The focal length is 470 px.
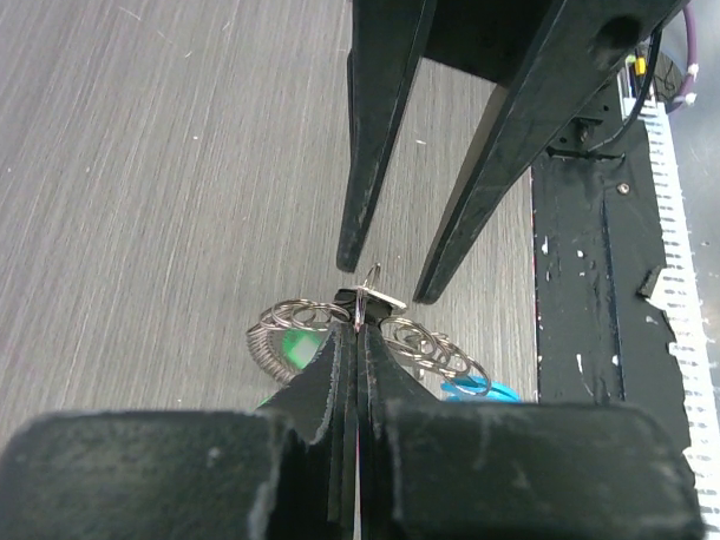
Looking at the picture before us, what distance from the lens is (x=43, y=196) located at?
0.374 metres

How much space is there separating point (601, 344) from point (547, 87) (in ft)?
0.952

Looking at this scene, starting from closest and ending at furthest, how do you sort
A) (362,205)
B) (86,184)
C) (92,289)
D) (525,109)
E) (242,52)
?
(525,109) < (362,205) < (92,289) < (86,184) < (242,52)

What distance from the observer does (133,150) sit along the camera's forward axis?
39.2 centimetres

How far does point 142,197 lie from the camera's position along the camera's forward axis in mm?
375

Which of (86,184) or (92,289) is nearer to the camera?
(92,289)

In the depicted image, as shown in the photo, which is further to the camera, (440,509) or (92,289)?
(92,289)

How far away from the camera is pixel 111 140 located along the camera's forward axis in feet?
1.295

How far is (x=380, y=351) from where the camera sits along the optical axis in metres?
0.115

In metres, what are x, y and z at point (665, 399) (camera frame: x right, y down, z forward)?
(0.218, 0.092, 0.323)

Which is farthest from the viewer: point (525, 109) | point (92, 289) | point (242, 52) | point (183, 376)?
point (242, 52)

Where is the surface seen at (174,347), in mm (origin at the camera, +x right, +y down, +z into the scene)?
(-133, 55, 331)

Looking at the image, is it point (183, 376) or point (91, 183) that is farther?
point (91, 183)

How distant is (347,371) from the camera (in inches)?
3.99

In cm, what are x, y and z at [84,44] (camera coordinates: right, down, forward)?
(-25.7, -21.0, 43.4)

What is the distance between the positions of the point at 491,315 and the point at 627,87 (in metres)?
0.270

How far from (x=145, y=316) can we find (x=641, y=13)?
1.111 feet

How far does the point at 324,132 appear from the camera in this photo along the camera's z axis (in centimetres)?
40.3

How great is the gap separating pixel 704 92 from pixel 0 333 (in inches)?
24.60

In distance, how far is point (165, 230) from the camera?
365 mm

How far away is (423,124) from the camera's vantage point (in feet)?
1.342

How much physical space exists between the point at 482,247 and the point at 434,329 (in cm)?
7.9

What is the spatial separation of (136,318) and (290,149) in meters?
0.183
